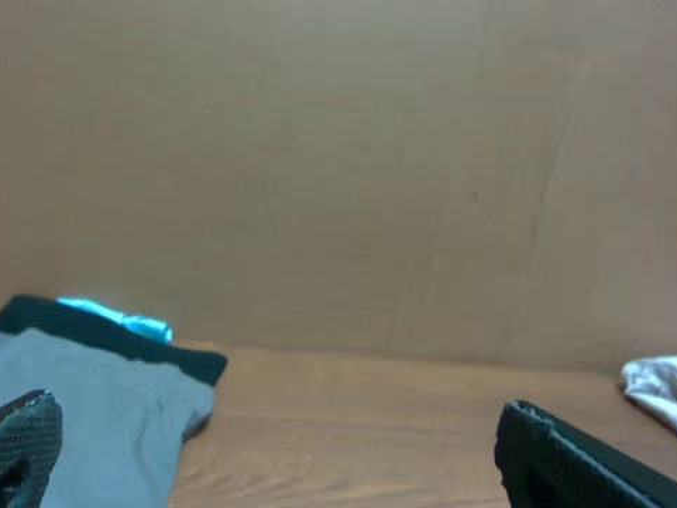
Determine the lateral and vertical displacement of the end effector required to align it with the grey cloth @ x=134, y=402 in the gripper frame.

The in-plane displacement from the gripper axis to the grey cloth @ x=134, y=402 amounts to 0.150 m left and 0.267 m down.

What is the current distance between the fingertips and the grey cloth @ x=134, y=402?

Measured from the fingertips, the grey cloth @ x=134, y=402 is 0.415 m away.

